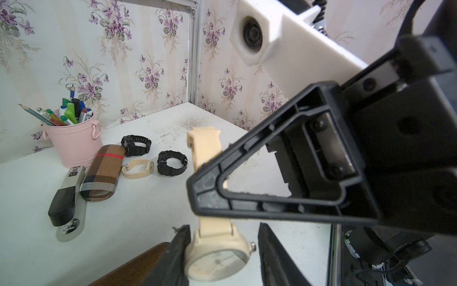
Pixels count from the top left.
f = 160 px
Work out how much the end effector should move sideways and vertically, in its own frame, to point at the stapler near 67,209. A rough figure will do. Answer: 265mm left, 128mm down
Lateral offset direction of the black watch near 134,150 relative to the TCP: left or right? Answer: left
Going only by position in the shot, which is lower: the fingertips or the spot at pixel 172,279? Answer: the spot at pixel 172,279
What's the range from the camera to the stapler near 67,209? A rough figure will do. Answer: approx. 268mm
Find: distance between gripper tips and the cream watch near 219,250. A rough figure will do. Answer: approx. 29mm
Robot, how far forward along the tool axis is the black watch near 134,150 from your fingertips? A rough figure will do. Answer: approx. 323mm
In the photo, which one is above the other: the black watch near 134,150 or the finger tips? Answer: the black watch near 134,150
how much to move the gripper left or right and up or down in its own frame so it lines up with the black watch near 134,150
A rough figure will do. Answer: 254mm left, 134mm down
